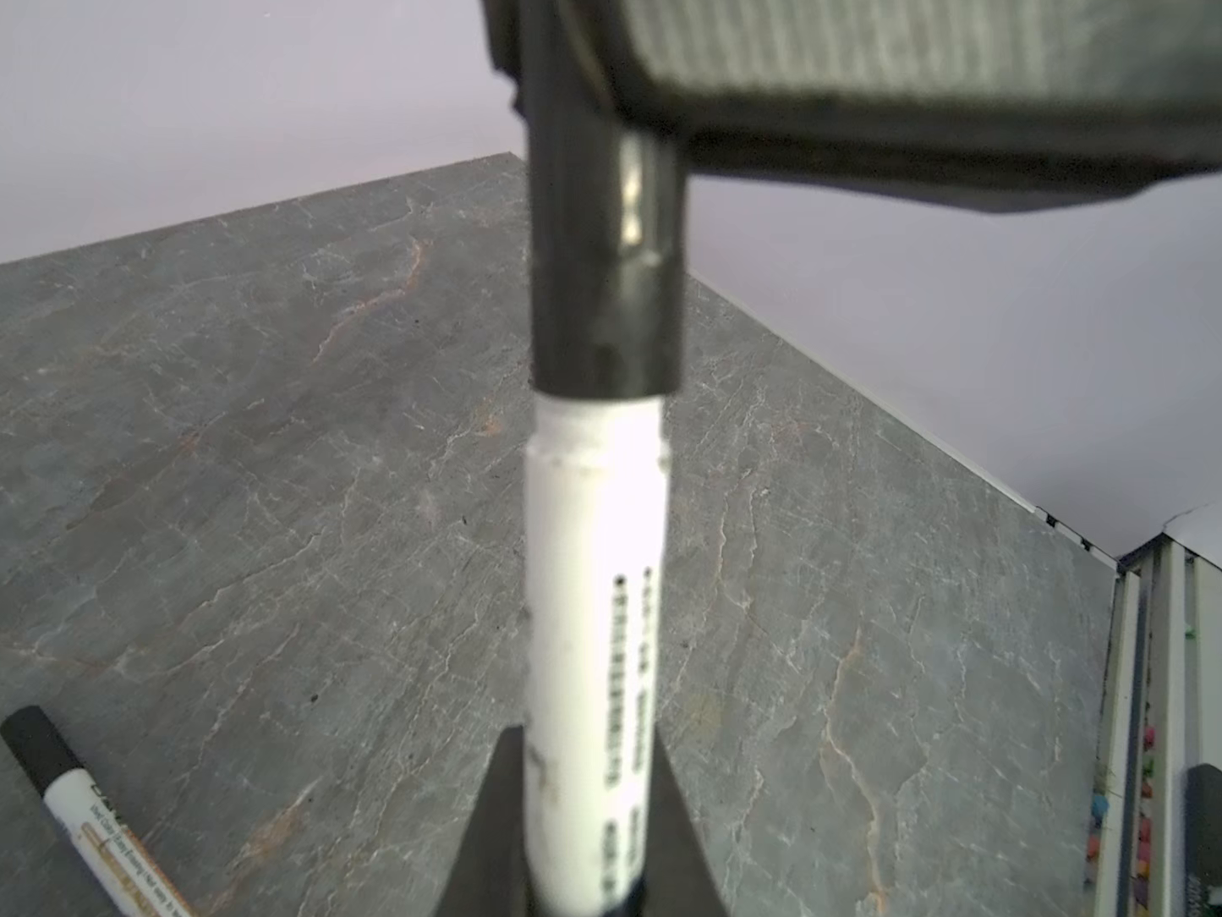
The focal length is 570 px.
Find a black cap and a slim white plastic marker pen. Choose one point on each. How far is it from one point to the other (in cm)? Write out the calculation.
Black cap: pixel (32, 738), depth: about 22.3 cm
Slim white plastic marker pen: pixel (150, 903), depth: about 20.1 cm
Offset in the image plane: about 7.6 cm
Depth offset = 22.3 - 20.1 = 2.2 cm
Distance = sqrt(offset in the image plane^2 + depth offset^2) = sqrt(7.6^2 + 2.2^2) = 7.9 cm
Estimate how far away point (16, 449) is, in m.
0.31
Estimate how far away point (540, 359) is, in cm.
4.8
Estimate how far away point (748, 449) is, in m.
0.44
